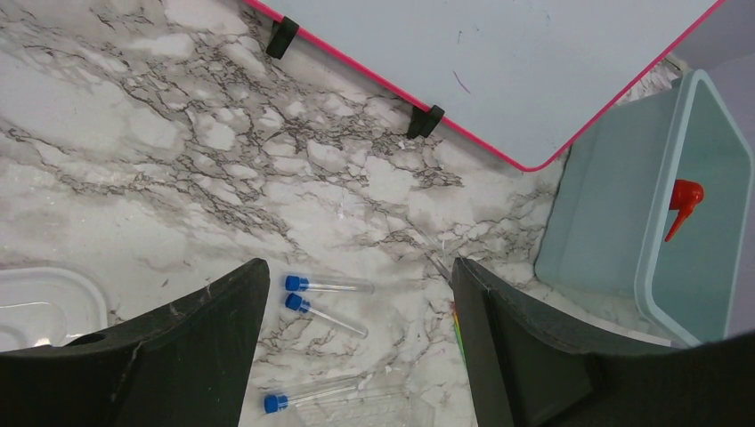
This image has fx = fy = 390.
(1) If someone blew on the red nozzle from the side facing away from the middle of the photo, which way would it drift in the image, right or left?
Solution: left
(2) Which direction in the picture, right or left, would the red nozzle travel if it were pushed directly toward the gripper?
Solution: left
